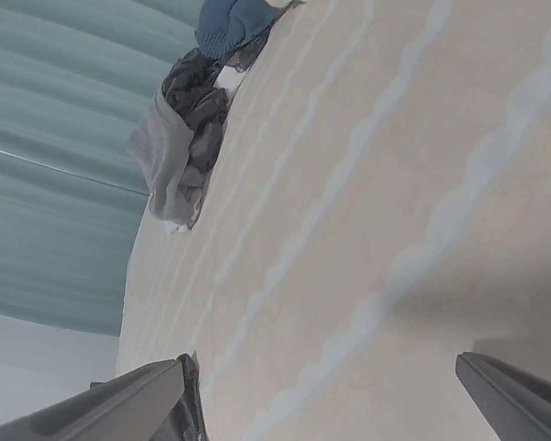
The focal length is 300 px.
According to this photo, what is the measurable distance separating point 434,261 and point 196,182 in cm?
40.9

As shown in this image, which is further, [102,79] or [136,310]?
[102,79]

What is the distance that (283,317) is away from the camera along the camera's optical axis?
0.191 metres

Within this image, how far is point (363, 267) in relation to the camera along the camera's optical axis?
14.1 cm

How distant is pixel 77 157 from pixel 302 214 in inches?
71.18

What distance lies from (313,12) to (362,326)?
0.308 meters

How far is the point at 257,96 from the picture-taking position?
359 mm

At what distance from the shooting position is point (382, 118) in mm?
153

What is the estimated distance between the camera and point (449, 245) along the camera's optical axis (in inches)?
4.05

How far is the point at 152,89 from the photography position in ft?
4.728

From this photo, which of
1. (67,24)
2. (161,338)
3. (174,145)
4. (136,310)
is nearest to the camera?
(174,145)

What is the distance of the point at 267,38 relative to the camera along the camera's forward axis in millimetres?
408

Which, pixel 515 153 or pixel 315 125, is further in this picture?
pixel 315 125

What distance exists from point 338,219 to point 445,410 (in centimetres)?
10.8

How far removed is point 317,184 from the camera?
7.59 inches

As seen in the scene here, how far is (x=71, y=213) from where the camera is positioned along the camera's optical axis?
1.747m

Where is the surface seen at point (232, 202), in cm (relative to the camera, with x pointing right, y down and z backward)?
(-4.7, -1.9, -33.1)

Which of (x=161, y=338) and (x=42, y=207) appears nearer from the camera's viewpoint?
(x=161, y=338)

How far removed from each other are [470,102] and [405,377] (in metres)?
0.116

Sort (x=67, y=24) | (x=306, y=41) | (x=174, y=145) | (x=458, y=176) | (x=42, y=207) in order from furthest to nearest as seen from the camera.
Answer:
(x=42, y=207), (x=67, y=24), (x=174, y=145), (x=306, y=41), (x=458, y=176)

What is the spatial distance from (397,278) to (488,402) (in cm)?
6.3

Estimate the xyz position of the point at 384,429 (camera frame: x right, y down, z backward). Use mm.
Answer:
(43, 87, -105)

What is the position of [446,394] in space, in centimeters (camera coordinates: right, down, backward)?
(5.9, 6.2, -8.7)
